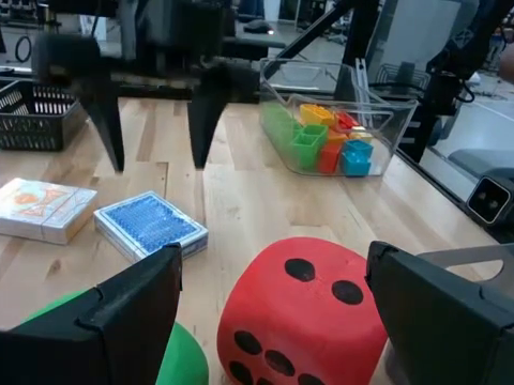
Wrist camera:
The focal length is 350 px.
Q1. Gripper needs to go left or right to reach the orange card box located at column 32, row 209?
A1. Left

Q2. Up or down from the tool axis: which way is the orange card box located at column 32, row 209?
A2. Down

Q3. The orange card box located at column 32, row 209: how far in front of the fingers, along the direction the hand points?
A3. 19.6cm

